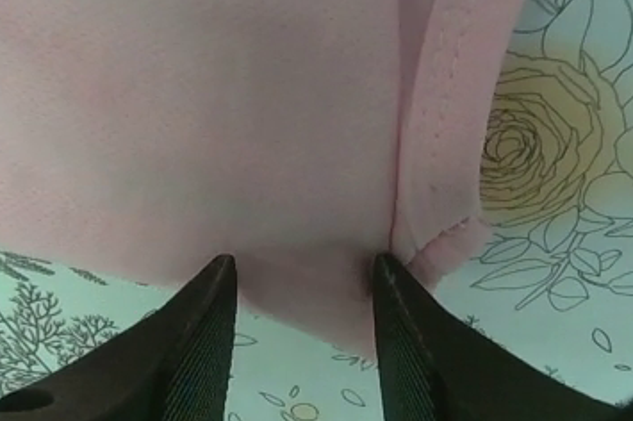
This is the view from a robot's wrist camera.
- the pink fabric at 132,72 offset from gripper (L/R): Left 3 cm
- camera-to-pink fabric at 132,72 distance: 13 cm
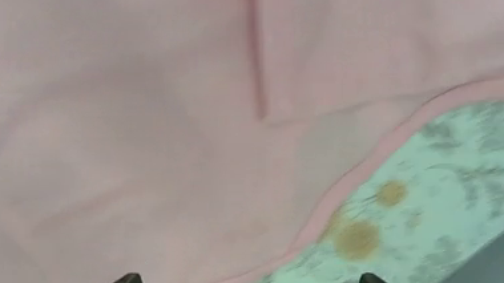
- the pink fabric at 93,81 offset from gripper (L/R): Left 8 cm
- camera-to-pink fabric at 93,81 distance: 27 cm
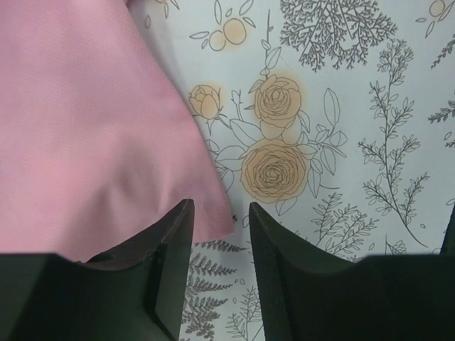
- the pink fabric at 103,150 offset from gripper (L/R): Left 7 cm
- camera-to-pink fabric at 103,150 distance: 16 cm
